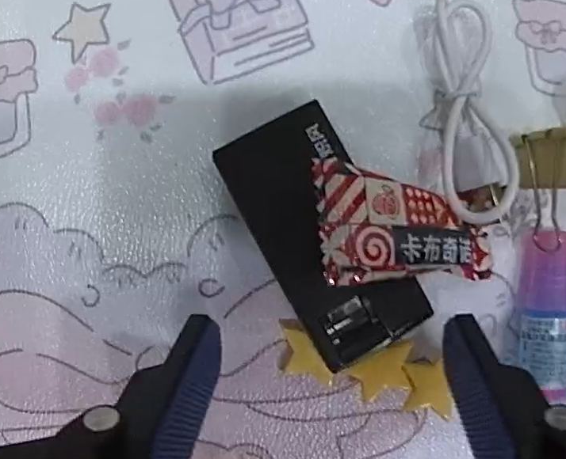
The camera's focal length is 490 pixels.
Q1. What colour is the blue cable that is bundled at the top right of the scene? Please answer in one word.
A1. White

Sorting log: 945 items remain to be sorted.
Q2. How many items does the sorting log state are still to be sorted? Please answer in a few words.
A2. 945 items

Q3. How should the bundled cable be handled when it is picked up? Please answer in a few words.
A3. Gently, without pulling it loose.

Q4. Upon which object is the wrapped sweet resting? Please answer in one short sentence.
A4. The wrapped sweet is resting on the black rectangular object.

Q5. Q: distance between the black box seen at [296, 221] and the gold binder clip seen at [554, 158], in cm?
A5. A straight line from the black box seen at [296, 221] to the gold binder clip seen at [554, 158] would be 7.5 cm long.

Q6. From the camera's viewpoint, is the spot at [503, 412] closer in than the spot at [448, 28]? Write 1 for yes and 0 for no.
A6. 1

